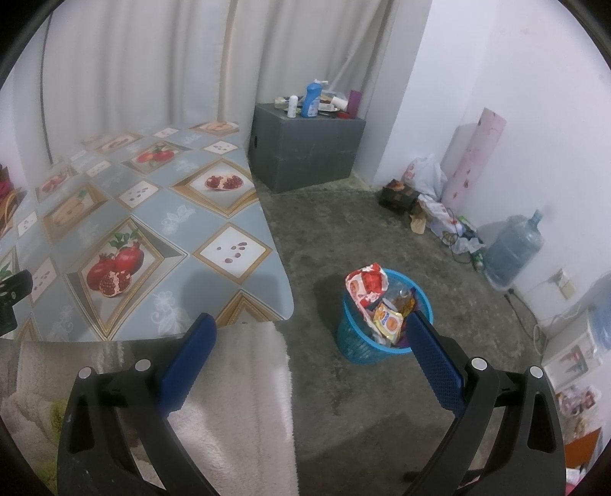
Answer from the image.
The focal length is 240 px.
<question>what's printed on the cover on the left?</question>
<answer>It has a diamond pattern with red fruit pictures in framed panels on a pale blue-grey background.</answer>
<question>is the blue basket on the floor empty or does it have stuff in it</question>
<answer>It has stuff in it, mostly wrappers and packaging piled up to the rim.</answer>
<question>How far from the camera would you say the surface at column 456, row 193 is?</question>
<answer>119.7 centimeters</answer>
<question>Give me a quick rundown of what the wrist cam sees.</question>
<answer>It's a room with a bare grey floor, white walls and pale curtains at the back. A surface with a patterned cover and a light towel takes up the left side, with a dark grey box behind it holding bottles and small items. A blue basket of wrappers sits on the floor, and a big clear blue bottle and some bags are along the right wall.</answer>
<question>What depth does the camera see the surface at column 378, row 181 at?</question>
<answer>136.4 centimeters</answer>
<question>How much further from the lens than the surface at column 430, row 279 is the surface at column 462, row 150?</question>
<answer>25.0 centimeters</answer>
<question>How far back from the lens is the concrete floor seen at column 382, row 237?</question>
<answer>108.5 centimeters</answer>
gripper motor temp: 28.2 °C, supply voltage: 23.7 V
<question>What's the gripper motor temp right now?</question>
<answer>The gripper motor is at 28.2 °C.</answer>
